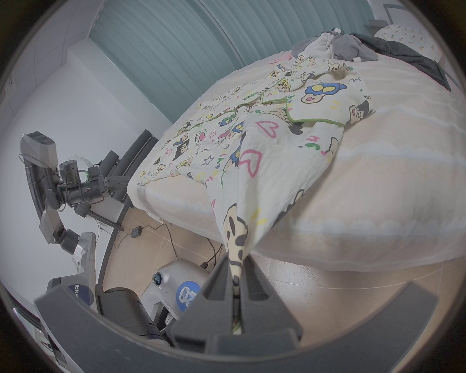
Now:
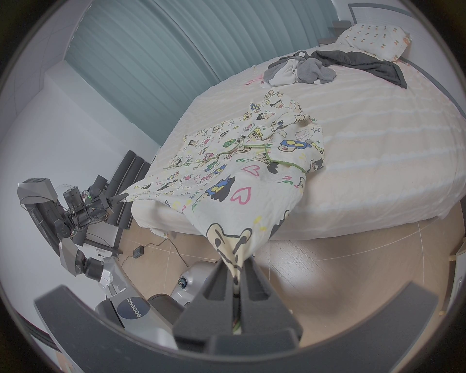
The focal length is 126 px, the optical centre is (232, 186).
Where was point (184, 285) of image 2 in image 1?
[158, 282]
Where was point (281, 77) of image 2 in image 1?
[313, 51]
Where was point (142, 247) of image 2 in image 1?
[140, 228]
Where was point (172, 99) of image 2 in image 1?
[193, 81]
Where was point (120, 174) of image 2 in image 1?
[133, 152]
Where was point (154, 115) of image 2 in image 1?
[173, 97]
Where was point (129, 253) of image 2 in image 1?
[128, 232]
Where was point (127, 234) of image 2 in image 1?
[131, 212]
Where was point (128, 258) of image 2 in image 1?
[127, 236]
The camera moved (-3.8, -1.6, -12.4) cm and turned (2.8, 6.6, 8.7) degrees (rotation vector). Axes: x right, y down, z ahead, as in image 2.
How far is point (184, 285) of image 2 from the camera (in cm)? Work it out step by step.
Match in image 1: (158, 282)
Lens distortion: too large to triangulate
Depth ~ 39.9 cm
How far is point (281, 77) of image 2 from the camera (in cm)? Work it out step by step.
Match in image 1: (313, 51)
Lens distortion: too large to triangulate
Depth ~ 42.2 cm
